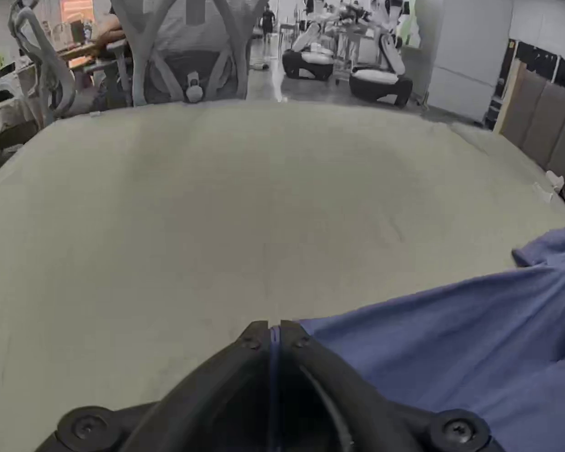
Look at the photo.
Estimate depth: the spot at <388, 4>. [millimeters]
Looks like 1845 mm.

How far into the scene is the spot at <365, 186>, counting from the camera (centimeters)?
The spot at <365, 186> sits about 46.6 cm away.

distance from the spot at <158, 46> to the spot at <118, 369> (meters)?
About 0.875 m, straight-line.

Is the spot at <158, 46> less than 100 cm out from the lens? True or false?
True

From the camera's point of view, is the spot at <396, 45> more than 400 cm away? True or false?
False

